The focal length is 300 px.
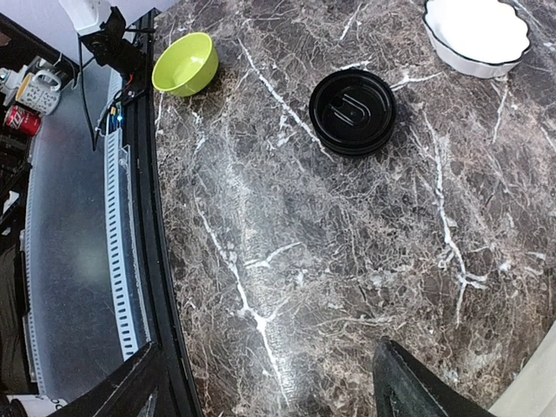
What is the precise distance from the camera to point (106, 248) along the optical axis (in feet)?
1.421

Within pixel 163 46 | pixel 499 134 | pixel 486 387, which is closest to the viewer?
pixel 486 387

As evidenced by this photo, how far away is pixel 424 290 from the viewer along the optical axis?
257 millimetres

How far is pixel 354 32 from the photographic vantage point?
355 mm

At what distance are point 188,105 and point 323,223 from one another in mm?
283

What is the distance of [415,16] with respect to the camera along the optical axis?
32.4cm

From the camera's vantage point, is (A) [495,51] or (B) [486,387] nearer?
(B) [486,387]

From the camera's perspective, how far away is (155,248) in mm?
394

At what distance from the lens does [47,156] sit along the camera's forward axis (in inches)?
24.17

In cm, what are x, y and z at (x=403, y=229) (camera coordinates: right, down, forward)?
(13.4, 2.1, 27.9)

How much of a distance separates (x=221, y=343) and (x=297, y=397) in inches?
4.26

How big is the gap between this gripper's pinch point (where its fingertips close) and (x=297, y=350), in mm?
222

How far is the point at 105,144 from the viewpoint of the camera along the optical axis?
0.502 meters

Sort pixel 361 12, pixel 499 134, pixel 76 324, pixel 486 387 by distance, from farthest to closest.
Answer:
pixel 76 324 > pixel 361 12 > pixel 499 134 > pixel 486 387

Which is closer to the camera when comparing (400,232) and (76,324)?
(400,232)

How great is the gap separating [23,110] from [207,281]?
2.592 ft

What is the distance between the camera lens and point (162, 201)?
409 millimetres

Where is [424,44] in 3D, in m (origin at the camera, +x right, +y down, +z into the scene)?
(0.200, -0.213, 0.311)

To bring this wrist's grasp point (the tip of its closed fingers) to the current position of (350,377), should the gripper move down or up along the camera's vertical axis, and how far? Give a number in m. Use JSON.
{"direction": "down", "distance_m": 0.119}

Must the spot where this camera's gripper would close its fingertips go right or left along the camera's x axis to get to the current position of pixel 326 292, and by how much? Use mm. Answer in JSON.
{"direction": "right", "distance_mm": 57}

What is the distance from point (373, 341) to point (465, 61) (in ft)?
1.029

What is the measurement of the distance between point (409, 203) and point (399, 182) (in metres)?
0.025

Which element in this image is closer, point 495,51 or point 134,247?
point 495,51

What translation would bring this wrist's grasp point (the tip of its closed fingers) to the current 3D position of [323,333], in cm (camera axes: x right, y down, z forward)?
(5.5, 7.5, 19.2)

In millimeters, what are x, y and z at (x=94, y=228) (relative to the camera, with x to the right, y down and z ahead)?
(-307, 33, 459)

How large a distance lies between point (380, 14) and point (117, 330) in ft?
1.998

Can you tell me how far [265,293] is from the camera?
319 mm
